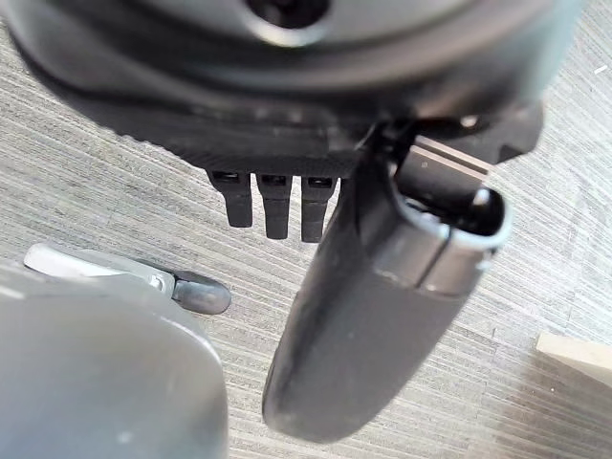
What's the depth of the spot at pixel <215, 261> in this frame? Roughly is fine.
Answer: 59 cm
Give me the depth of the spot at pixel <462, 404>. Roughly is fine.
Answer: 75 cm
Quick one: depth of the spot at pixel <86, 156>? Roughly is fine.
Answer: 53 cm
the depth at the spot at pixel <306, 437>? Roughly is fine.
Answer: 8 cm
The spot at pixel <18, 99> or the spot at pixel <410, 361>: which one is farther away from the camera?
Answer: the spot at pixel <18, 99>
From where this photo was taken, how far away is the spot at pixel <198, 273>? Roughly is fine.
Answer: 58 cm
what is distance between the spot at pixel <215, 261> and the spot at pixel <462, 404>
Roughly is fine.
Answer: 71 cm
